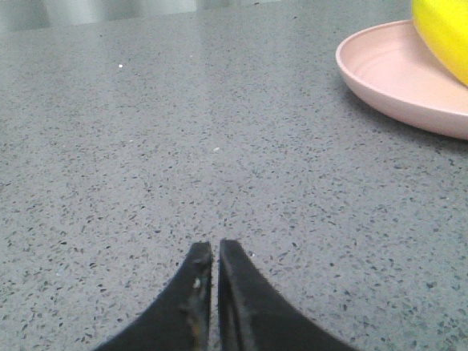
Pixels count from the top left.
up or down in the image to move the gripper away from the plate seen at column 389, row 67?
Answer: down
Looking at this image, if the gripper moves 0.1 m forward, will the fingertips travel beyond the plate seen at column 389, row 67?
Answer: no
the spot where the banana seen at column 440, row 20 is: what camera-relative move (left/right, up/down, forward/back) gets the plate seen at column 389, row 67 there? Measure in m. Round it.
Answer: right: 0.02 m; up: 0.02 m; back: 0.04 m
